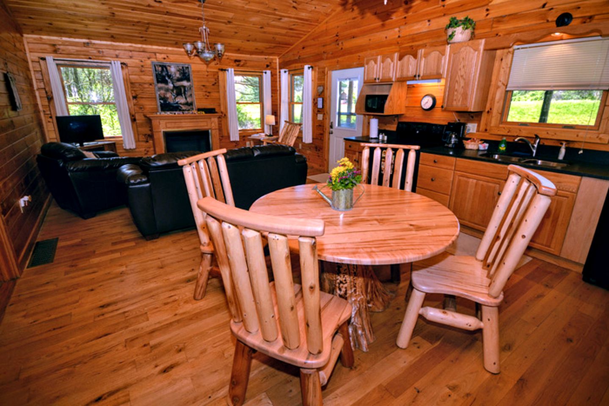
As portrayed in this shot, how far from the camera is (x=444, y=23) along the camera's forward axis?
12.3ft

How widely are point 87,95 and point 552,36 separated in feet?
23.8

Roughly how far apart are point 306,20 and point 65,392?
6.25m

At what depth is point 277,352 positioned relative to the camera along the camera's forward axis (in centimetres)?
103

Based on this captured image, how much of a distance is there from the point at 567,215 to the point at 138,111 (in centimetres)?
701

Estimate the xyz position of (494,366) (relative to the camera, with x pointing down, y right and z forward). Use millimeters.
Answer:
(861, 995, 1536)

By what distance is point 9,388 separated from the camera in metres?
1.44

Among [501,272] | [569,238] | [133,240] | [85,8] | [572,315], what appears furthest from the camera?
[85,8]

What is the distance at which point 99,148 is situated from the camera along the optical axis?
5691 mm

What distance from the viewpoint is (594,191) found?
7.59 ft

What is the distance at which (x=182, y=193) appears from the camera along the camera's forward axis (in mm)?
2992

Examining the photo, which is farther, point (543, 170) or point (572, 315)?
point (543, 170)

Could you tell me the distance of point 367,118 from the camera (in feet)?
16.4

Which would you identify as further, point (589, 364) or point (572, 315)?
point (572, 315)

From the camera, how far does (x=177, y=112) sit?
6.36 metres

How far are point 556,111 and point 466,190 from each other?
111cm

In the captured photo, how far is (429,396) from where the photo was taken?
4.64 feet

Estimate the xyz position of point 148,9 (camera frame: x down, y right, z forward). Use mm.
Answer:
(-3059, -2466, 4633)

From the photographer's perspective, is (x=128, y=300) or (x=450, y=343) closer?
(x=450, y=343)

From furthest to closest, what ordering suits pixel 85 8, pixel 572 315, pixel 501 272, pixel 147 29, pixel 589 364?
pixel 147 29, pixel 85 8, pixel 572 315, pixel 589 364, pixel 501 272

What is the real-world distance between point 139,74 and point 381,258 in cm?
666

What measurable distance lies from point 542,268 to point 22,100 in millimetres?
6517

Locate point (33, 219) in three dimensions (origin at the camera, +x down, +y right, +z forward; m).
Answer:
(0.18, -2.97, 3.20)
